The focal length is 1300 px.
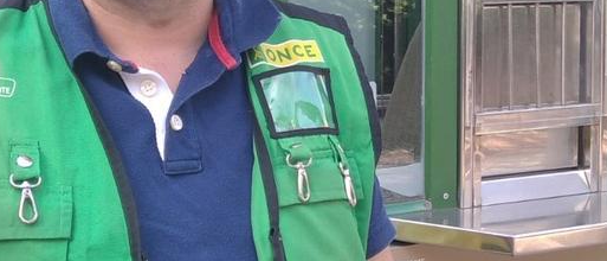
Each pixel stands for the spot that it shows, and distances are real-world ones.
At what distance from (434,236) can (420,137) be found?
28 centimetres

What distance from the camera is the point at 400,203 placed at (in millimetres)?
2880

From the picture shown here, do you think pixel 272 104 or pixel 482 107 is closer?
pixel 272 104

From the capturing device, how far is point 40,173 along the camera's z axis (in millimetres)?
1483

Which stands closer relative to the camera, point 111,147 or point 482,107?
point 111,147

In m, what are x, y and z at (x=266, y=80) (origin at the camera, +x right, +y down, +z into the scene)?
(-0.05, -0.06, 1.66)

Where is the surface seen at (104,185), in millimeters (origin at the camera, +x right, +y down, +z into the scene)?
(-228, 63, 1498)

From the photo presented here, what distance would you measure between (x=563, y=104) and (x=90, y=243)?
176cm

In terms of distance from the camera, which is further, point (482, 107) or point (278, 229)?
point (482, 107)

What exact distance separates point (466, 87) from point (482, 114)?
83 mm

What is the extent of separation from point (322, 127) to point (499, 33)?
1.31m

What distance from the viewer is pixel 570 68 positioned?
301cm

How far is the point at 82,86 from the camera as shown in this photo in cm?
156

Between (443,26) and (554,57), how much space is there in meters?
0.34

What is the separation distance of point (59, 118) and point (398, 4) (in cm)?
192

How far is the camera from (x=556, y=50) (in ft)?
9.81

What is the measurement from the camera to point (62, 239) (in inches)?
58.1

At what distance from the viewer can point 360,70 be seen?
1.86 metres

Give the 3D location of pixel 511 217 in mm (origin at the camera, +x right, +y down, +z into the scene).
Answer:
(451, 188, 2833)

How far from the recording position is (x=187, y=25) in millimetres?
1656

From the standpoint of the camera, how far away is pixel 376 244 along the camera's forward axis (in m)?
1.87
